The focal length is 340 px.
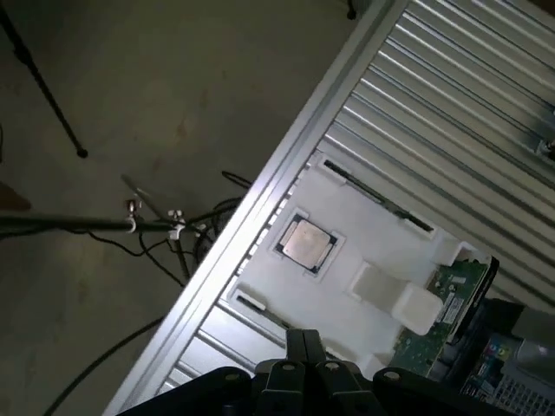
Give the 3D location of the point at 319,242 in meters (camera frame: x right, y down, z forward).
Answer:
(0.045, 0.032, 0.357)

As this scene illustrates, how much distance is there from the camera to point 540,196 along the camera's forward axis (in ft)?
1.269

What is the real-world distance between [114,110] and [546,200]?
1.309m

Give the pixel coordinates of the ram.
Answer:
(443, 298)

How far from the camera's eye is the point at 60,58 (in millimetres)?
1268

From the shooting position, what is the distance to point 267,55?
50.50 inches

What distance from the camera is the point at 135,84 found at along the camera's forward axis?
126.5 centimetres

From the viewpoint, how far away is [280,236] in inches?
14.08

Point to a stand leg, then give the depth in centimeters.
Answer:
(43, 84), 90.8 centimeters

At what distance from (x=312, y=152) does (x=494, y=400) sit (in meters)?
0.301

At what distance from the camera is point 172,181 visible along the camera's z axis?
1232 millimetres

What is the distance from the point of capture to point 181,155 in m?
1.243

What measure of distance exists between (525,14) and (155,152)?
1117mm

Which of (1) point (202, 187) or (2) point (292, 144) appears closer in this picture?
(2) point (292, 144)

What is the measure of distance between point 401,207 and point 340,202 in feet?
0.210

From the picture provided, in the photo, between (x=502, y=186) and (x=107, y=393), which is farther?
(x=107, y=393)

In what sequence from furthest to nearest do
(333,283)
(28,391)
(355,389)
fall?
1. (28,391)
2. (333,283)
3. (355,389)

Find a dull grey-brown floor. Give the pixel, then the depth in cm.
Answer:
[131,79], 126.7 cm

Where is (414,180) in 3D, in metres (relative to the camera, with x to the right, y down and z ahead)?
(0.155, -0.035, 0.385)

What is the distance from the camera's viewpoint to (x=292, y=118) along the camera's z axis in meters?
1.258
